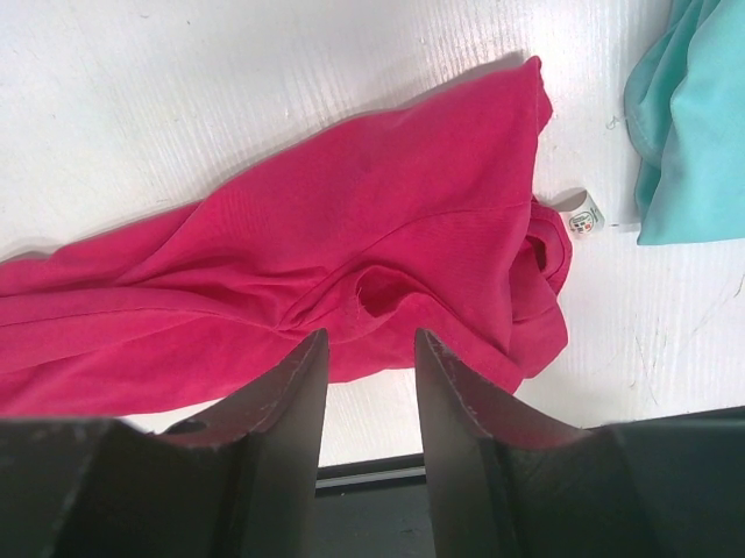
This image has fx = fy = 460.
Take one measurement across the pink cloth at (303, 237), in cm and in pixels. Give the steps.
True size ≈ 33.7 cm
Edges: (56, 252), (560, 222)
Apparent size = sqrt((560 - 56)^2 + (252 - 222)^2) = 505 px
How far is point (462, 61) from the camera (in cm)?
25.2
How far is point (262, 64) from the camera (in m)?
0.257
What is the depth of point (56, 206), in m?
0.305
